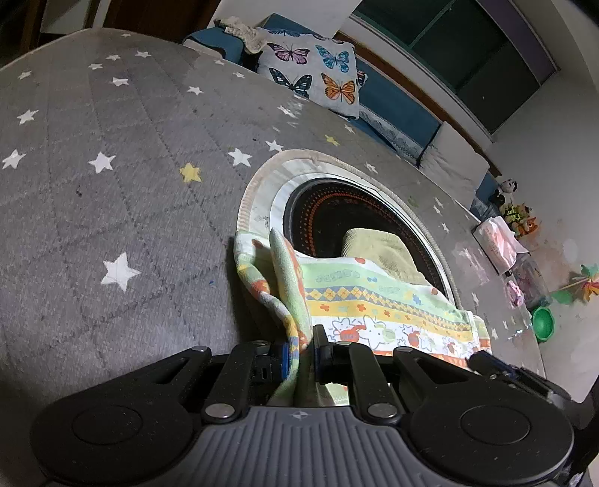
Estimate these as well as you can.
**Please give distance of the surface at (205,211) from the surface at (449,341). Reply in plain English.**
Approximately 255 millimetres.

**Distance, the surface at (424,303) to the surface at (109,385)? Reply in plain English.**
Best guess: 258 millimetres.

**How far does the surface at (419,372) sit from the surface at (233,39)? Reply in plain English.**
Straight line: 1331 millimetres.

**Has the surface at (424,303) got more than 400 millimetres of space between it and the camera?**
no

**Distance of the surface at (205,211) from the lens? Reply in plain English.**
Roughly 195 millimetres.

**Find the depth of the surface at (419,372). Reply in plain English.**
Maybe 78 millimetres.

**Work out how much farther the surface at (449,341) lies from the camera than the surface at (119,203) does. Reply in plain English.**
I'd say 89 millimetres.

